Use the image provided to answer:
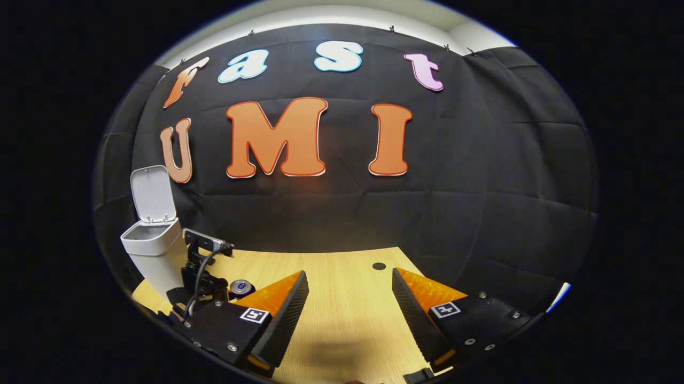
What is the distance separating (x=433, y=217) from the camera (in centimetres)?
67.1

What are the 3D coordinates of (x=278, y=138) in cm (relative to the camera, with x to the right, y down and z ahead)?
(-20.9, -21.4, 49.9)

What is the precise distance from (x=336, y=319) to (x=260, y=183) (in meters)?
0.52

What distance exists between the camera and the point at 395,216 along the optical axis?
65.4 cm

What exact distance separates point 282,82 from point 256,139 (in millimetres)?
262

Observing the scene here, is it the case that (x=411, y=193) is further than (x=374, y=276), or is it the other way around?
(x=411, y=193)

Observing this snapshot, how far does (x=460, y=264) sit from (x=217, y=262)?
3.548 feet

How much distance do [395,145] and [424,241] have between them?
0.50 m

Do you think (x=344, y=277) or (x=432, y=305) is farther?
(x=344, y=277)

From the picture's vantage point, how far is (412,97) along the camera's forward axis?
52.7 cm

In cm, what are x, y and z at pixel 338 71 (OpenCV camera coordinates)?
(-1.6, -53.2, 47.6)

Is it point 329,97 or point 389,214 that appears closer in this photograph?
point 329,97

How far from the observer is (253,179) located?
0.53 m

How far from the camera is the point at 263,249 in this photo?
0.64 metres

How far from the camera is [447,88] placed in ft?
1.71

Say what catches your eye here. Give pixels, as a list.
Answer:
- bin (154, 251)
- can (242, 287)

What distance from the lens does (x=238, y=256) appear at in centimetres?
58.0

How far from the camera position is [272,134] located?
1.616 ft
